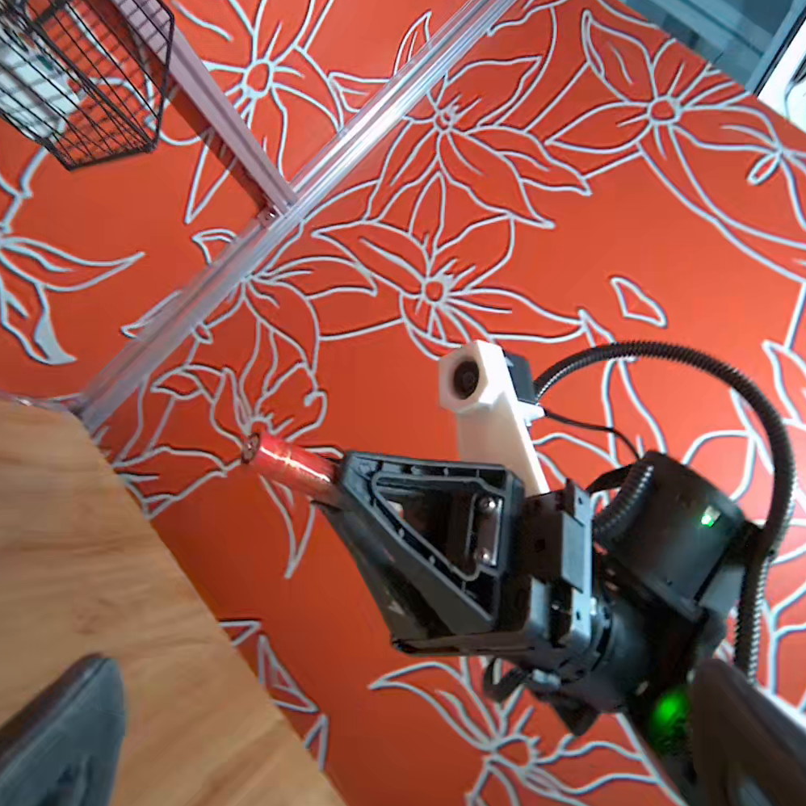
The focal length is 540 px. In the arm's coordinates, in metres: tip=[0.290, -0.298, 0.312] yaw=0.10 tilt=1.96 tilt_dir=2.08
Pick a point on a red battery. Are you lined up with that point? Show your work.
Red battery: at (291, 459)
Spot straight below the gripper: below the picture
Error right in the picture ≈ -0.057 m
Error up in the picture ≈ 0.116 m
Picture right, in the arm's axes = (cos(yaw), sin(yaw)) = (cos(0.10), sin(0.10)) = (0.995, 0.100)
Picture up, in the arm's axes = (-sin(yaw), cos(yaw)) = (-0.100, 0.995)
Move = error right × picture right + error up × picture up = -0.057 × (0.995, 0.100) + 0.116 × (-0.100, 0.995) = (-0.068, 0.110) m
Goal = tip + move = (0.290, -0.298) + (-0.068, 0.110) = (0.222, -0.188) m
Distance to move = √((-0.068)² + 0.110²) = 0.129 m
Lined up (within 0.02 m)? 0.129 ≥ 0.02, so no
